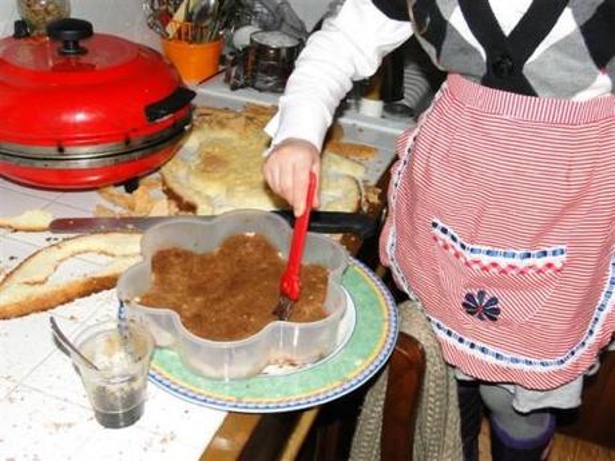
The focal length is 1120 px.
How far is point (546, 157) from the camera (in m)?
1.26
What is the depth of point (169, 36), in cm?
194.9
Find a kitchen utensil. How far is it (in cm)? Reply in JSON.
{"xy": [143, 223], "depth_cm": 143.1}
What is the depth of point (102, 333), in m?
1.19
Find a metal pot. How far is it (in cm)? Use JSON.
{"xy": [266, 62], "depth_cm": 191.3}
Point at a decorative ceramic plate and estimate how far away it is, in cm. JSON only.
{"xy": [305, 380], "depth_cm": 119.4}
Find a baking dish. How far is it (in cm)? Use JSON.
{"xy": [257, 344], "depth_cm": 117.0}
